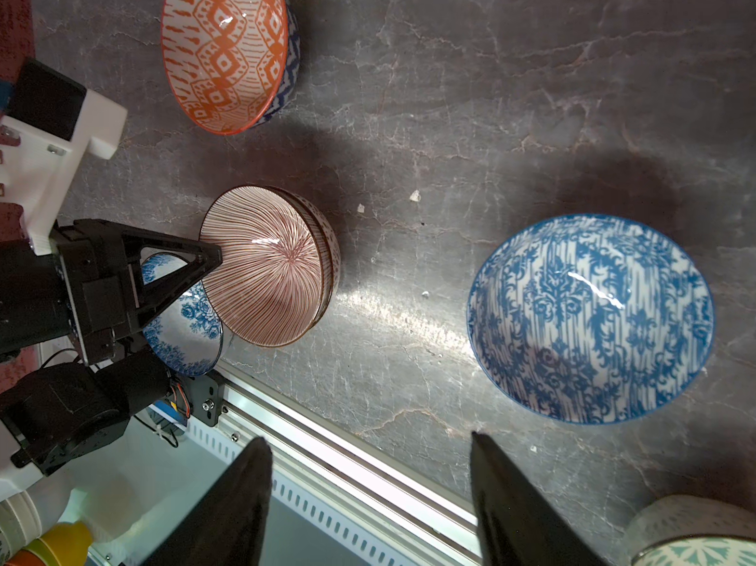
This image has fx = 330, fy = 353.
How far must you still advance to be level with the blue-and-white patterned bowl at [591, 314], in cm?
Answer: Approximately 12.3 cm
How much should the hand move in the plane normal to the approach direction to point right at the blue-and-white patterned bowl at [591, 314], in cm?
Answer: Right: 15.2 cm, then down: 3.5 cm
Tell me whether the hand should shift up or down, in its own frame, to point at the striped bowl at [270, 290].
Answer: Down
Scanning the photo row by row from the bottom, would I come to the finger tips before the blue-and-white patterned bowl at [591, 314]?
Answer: Yes
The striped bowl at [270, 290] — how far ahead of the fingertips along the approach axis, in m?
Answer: Approximately 0.183 m
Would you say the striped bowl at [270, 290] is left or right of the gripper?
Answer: Left
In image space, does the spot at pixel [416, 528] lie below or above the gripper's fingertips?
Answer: Below
